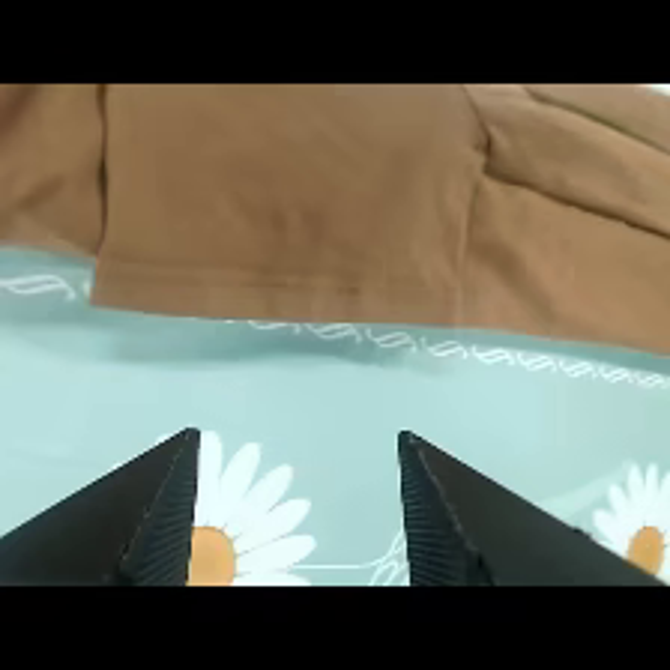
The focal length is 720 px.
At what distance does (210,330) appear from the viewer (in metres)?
0.32

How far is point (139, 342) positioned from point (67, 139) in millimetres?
88

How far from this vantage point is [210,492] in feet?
1.06

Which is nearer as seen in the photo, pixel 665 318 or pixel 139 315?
pixel 139 315

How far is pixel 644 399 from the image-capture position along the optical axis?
474mm

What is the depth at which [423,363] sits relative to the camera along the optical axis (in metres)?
0.38

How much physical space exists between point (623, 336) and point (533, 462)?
0.11 m

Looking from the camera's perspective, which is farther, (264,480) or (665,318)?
(665,318)

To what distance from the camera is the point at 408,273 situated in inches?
14.90

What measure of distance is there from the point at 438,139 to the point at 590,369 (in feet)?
0.58

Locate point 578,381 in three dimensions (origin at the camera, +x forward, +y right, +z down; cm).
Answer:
(44.3, 16.4, 2.1)

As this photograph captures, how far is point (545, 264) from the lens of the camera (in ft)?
1.41

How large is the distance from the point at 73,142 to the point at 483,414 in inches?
10.02

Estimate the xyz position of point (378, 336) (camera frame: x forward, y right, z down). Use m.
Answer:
(0.369, 0.034, -0.005)

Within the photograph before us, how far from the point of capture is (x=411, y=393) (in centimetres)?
38.0

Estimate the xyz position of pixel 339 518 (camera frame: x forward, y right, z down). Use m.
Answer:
(0.358, 0.014, 0.086)

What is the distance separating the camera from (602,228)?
45.2cm

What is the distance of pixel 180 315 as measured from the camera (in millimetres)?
317

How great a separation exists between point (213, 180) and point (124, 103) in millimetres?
50

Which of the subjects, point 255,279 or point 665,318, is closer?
point 255,279

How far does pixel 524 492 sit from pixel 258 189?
23.4 cm
